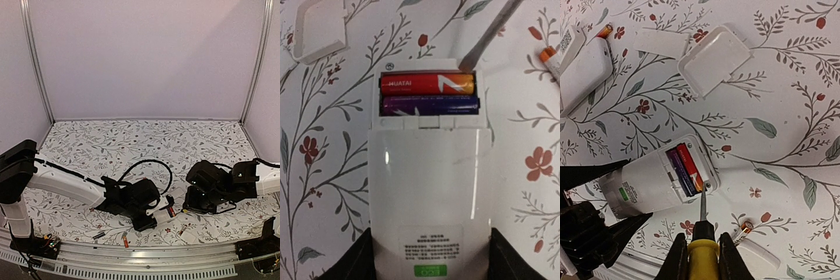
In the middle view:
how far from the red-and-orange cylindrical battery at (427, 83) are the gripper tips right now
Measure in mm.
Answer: Looks like 76 mm.
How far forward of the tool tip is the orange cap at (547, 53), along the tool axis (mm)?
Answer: Something like 40 mm.
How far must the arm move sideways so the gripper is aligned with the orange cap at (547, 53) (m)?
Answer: About 0.065 m right, I think.
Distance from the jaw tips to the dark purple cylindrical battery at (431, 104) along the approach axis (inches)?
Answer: That'd be 0.9 in.
